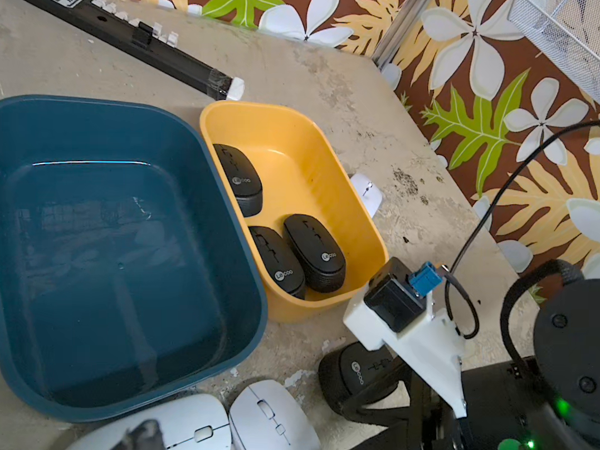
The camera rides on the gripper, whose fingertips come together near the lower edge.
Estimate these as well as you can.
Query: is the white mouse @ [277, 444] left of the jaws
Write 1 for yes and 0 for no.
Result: 1
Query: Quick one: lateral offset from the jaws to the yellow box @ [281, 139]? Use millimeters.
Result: Left 96 mm
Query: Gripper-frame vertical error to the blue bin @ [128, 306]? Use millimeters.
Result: Down 106 mm
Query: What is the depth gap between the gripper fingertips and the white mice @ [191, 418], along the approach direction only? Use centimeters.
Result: 12.2 cm
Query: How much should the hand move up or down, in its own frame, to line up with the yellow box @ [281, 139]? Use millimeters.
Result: Down 40 mm
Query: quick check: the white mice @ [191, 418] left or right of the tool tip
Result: Left
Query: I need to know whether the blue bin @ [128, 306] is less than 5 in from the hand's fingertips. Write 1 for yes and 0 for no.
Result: 0
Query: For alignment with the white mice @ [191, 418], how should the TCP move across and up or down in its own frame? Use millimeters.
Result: Left 117 mm and down 151 mm
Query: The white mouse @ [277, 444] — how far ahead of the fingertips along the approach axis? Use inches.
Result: 4.9 in
